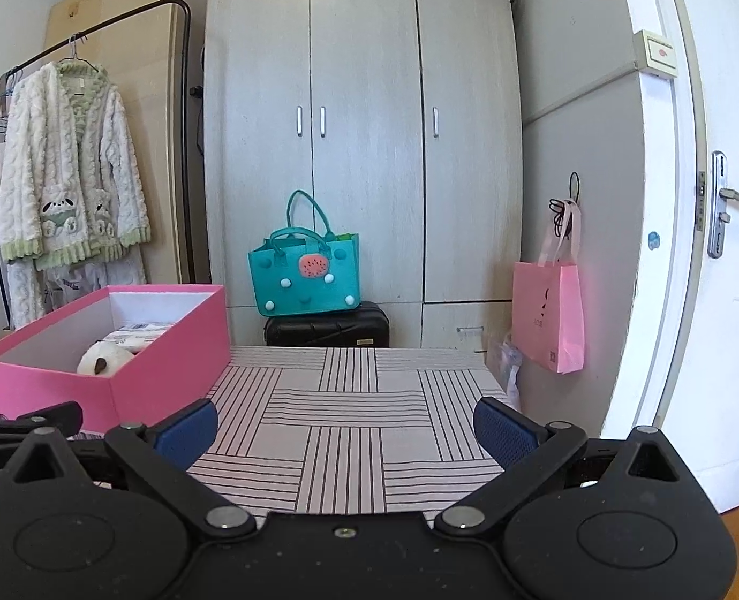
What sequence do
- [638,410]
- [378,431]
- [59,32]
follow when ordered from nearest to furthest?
1. [378,431]
2. [638,410]
3. [59,32]

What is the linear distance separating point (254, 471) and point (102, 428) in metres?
0.134

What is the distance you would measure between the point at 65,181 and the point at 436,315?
121.0 centimetres

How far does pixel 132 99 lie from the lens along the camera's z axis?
1105mm

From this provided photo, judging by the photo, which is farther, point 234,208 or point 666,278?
point 234,208

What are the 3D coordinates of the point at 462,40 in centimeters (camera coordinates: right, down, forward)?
(30.9, -82.9, 106.2)

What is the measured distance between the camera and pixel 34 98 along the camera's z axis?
677 mm

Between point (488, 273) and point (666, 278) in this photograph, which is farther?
point (488, 273)

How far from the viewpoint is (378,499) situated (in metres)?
0.283

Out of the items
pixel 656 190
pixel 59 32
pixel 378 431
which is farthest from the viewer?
pixel 59 32

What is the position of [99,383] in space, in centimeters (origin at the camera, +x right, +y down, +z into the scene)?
(-19.2, 5.9, 23.5)

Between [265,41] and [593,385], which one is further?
[265,41]

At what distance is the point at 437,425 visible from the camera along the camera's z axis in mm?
389

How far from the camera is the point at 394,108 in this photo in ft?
3.658

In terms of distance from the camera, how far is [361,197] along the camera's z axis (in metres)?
1.181

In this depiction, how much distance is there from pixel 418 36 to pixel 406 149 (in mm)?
387

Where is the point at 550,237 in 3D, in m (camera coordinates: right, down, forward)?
(0.475, -0.164, 0.968)

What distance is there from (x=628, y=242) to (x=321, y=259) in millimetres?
739

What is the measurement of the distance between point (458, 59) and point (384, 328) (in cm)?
87.4

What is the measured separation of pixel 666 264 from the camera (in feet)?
2.061

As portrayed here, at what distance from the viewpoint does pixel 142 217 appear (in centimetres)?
112.2

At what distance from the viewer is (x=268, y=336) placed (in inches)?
41.37

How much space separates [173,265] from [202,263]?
0.107 metres
